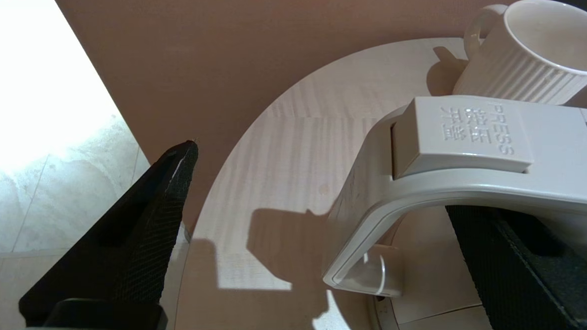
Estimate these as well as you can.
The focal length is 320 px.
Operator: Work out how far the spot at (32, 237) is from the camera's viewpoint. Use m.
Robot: 1.013 m.
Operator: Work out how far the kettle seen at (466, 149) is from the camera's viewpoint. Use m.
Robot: 0.082 m.
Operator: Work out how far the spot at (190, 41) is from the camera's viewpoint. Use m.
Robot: 0.431 m.
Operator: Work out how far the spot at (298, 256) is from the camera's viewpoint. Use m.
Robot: 0.260 m.
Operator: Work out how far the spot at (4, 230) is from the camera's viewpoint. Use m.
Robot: 1.021 m.
